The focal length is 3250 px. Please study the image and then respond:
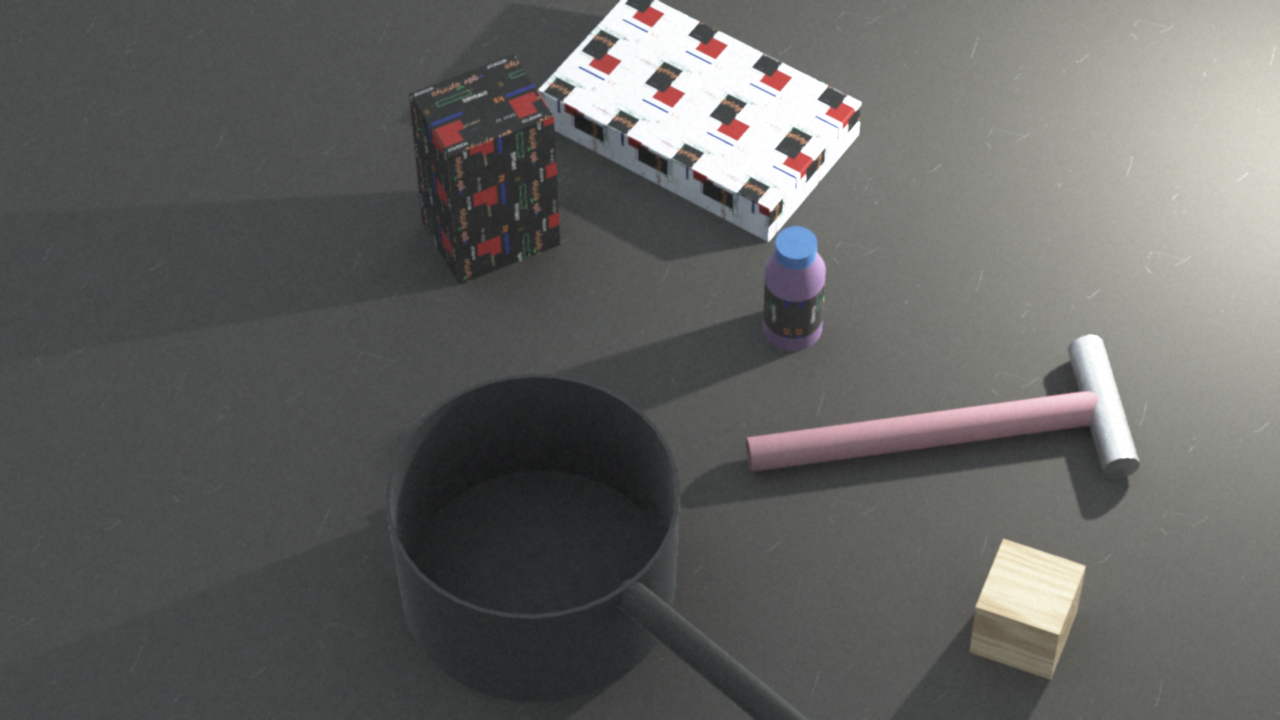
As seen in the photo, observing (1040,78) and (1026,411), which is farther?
(1040,78)

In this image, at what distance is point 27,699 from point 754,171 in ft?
2.206

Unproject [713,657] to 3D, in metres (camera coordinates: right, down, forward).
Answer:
(0.048, 0.193, 2.105)

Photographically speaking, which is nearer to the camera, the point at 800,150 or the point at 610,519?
the point at 610,519

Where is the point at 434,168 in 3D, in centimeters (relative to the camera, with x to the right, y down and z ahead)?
(-15.1, -14.1, 238.2)

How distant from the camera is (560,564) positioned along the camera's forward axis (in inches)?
90.52

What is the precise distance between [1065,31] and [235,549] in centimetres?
79.7

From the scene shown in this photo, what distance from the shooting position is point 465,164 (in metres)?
2.347

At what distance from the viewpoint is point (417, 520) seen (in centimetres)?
229.9

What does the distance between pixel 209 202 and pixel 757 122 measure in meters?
0.427

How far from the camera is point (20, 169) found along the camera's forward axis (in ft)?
8.284

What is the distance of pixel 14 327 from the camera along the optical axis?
243.4 centimetres

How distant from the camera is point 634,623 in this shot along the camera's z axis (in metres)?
2.204

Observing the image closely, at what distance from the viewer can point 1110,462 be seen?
2.324 m

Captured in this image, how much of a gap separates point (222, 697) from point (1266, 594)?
28.87 inches

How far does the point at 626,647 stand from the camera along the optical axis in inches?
87.41
